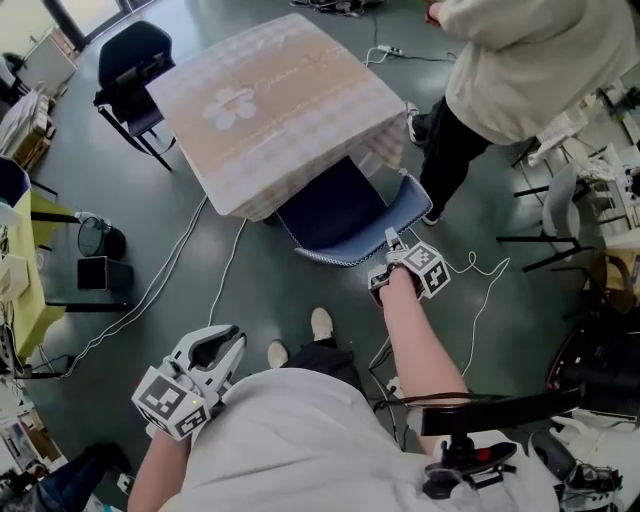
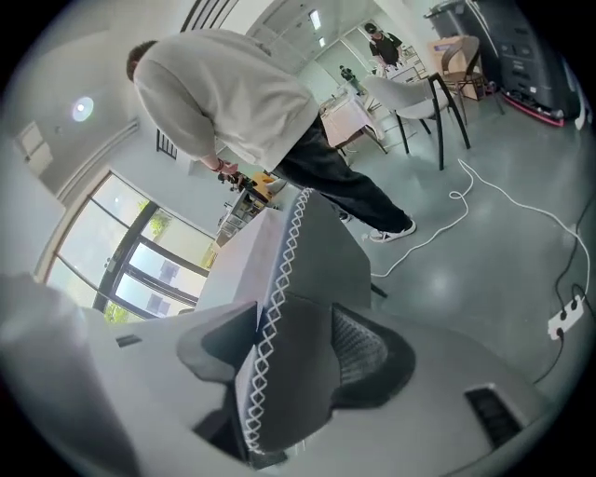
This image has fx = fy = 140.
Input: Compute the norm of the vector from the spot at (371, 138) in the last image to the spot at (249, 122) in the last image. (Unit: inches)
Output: 54.4
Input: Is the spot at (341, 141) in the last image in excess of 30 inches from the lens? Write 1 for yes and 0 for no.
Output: 1
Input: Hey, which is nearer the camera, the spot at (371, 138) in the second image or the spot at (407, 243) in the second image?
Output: spot at (407, 243) in the second image
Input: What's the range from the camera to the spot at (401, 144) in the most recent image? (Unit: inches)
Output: 43.5
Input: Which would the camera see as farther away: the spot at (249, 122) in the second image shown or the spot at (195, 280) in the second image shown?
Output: spot at (195, 280) in the second image shown
